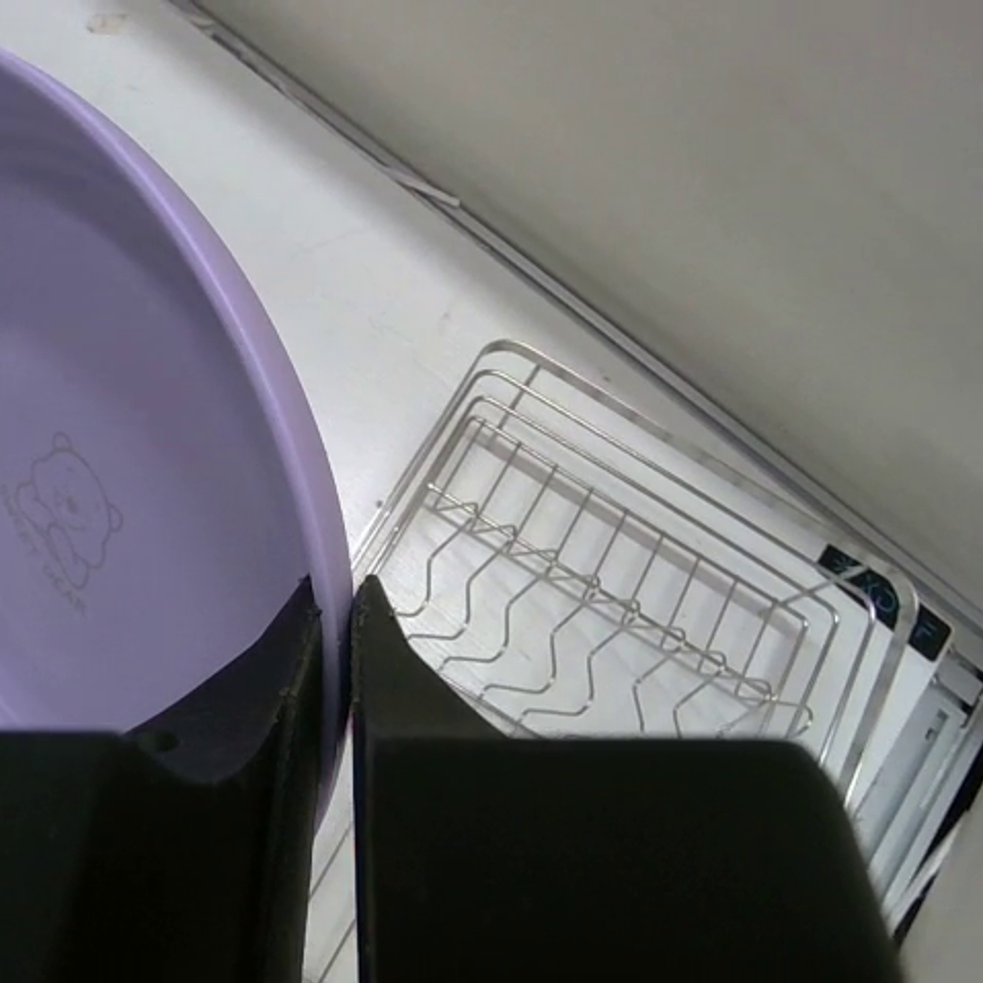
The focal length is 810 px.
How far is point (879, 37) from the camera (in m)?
0.370
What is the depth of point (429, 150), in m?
0.633
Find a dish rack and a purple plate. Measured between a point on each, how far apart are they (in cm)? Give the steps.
Dish rack: at (579, 565), depth ≈ 57.3 cm
Purple plate: at (52, 477), depth ≈ 20.7 cm
Offset in the image plane ≈ 23.3 cm
Depth offset = 57.3 − 20.7 = 36.6 cm
Straight-line distance = √(offset in the image plane² + depth offset²) = √(23.3² + 36.6²) = 43.4 cm
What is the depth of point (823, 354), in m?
0.525
